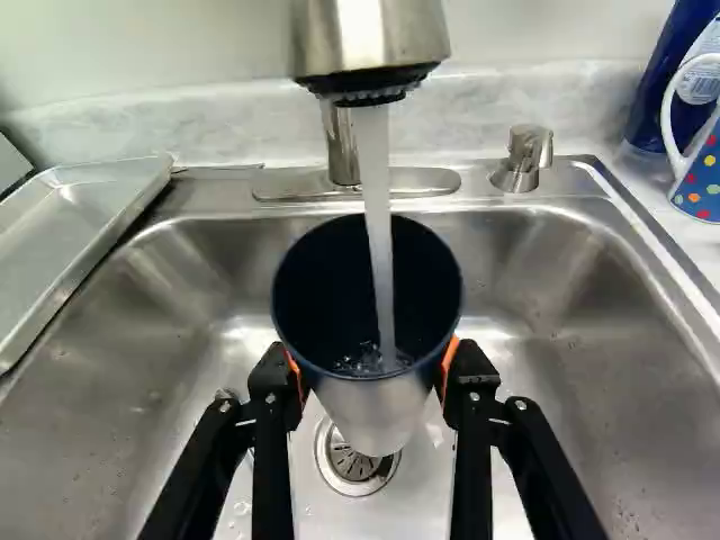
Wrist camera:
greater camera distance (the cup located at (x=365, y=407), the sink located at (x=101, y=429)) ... The sink.
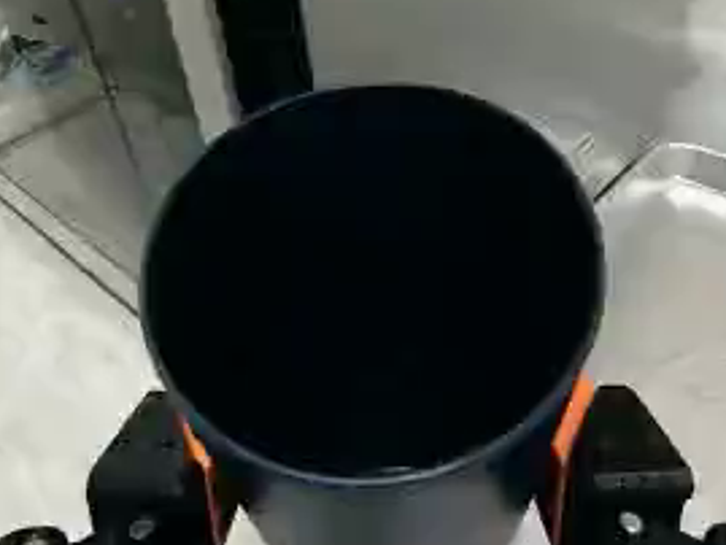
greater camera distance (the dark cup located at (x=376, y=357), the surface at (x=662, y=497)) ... The dark cup located at (x=376, y=357).
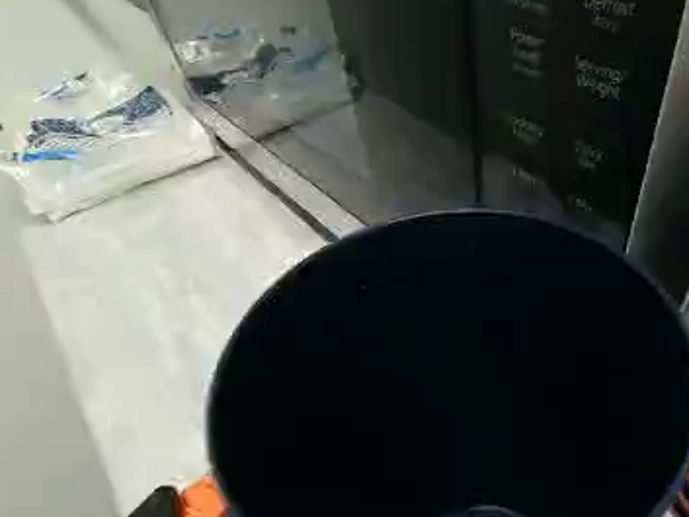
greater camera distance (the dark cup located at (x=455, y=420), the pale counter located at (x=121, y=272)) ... The pale counter.
